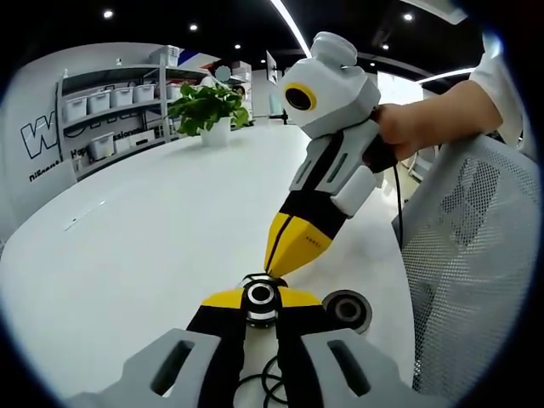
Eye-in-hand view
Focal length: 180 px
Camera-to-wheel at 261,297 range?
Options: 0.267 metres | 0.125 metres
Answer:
0.125 metres
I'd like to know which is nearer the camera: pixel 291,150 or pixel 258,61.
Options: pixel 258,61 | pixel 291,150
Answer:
pixel 291,150
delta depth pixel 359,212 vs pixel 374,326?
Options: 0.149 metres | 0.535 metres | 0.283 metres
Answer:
0.149 metres
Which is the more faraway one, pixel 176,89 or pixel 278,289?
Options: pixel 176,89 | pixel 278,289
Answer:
pixel 176,89
